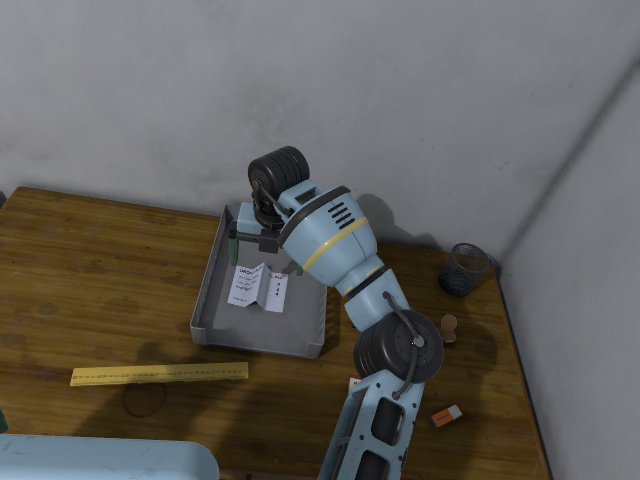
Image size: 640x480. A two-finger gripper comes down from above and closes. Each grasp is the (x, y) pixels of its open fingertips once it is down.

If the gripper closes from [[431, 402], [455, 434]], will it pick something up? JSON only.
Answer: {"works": true}

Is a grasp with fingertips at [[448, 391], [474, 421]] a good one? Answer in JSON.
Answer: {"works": false, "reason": "slips"}

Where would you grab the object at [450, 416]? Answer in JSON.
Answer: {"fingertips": [[439, 405], [454, 427]]}

